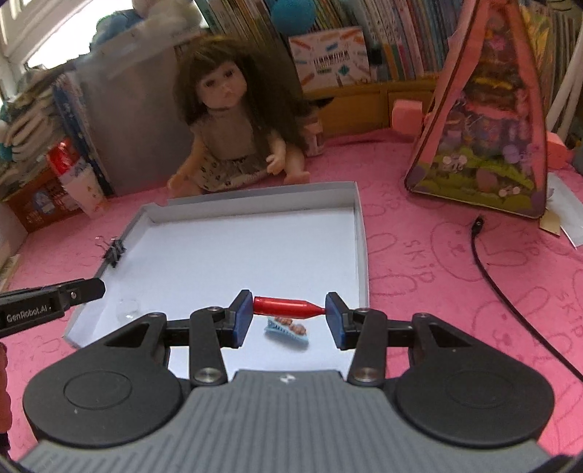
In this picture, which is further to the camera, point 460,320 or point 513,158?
point 513,158

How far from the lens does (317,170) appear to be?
1.266 ft

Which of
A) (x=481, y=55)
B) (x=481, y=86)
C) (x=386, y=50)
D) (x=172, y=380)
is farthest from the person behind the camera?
(x=386, y=50)

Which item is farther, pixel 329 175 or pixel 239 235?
pixel 329 175

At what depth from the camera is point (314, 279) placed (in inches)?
9.70

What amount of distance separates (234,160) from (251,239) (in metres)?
0.15

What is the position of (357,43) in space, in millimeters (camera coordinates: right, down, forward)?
(109, -293, 338)

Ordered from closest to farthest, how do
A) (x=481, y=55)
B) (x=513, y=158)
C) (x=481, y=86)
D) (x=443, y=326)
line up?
(x=443, y=326) → (x=481, y=55) → (x=481, y=86) → (x=513, y=158)

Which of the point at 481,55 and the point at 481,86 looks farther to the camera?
the point at 481,86

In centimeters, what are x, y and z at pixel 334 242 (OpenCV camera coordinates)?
(4.7, 1.1, 27.4)

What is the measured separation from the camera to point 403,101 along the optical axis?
0.28 meters

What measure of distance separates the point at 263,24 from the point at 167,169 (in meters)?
0.32

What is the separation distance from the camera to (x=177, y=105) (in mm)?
343

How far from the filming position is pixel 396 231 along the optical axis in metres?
0.27

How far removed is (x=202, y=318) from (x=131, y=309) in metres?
0.23

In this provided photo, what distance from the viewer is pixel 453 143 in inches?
9.44

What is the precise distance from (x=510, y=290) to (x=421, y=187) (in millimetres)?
157

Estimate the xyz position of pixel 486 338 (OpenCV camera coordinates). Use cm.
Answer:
(16.0, 8.6, 16.2)

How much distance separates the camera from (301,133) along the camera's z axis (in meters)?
0.37

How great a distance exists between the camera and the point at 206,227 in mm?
337

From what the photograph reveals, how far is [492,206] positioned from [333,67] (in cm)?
30.6

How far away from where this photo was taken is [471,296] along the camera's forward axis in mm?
193

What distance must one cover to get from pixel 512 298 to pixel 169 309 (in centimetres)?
33.2
